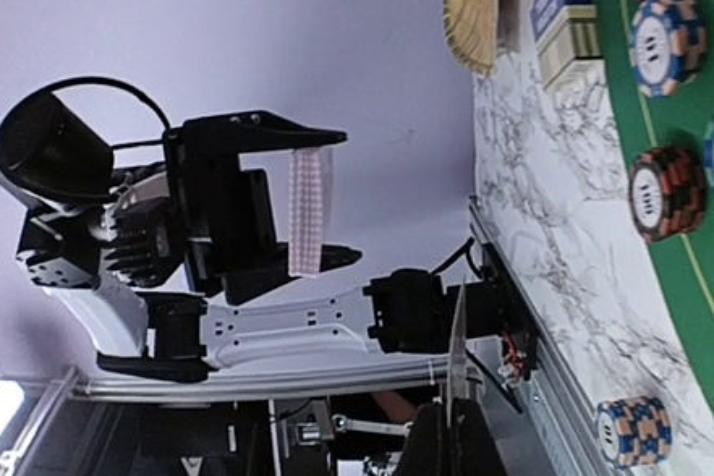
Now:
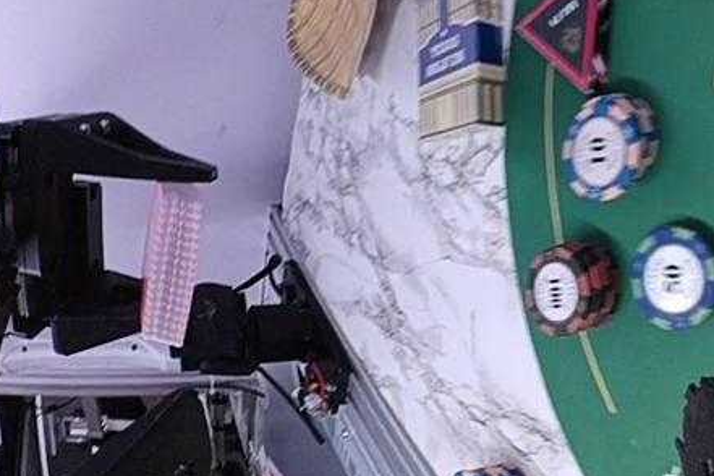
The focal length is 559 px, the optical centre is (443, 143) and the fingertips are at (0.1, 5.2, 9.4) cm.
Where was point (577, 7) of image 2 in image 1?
out of view
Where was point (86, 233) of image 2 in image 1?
[254, 210]
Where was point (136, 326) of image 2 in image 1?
[292, 272]
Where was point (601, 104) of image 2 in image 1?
[647, 5]
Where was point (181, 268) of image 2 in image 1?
[311, 211]
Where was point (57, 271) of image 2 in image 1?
[228, 238]
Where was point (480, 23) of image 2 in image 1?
out of view
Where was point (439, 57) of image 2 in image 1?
[542, 11]
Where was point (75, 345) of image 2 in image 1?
[245, 295]
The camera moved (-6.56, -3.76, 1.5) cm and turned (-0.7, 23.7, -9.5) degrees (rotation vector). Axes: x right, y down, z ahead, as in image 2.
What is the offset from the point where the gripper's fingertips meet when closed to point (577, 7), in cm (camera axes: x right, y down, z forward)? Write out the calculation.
Same point in image 1: out of view, so can't triangulate
Estimated depth: about 24.4 cm
Right of the camera: about 6.1 cm
Down from the camera: about -6.2 cm
From the fingertips = (right, down, depth) - fingertips = (6.1, -6.2, 24.4) - (0.1, 5.2, 9.4) = (6.0, -11.4, 15.0) cm
Between the fingers? no
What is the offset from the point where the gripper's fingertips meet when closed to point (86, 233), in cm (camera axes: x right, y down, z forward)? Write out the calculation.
Same point in image 1: (254, 210)
Lens distortion: too large to triangulate
Estimated depth: about 24.0 cm
Right of the camera: about -18.0 cm
Down from the camera: about 4.6 cm
From the fingertips = (right, down, depth) - fingertips = (-18.0, 4.6, 24.0) - (0.1, 5.2, 9.4) = (-18.1, -0.6, 14.6) cm
Between the fingers? no
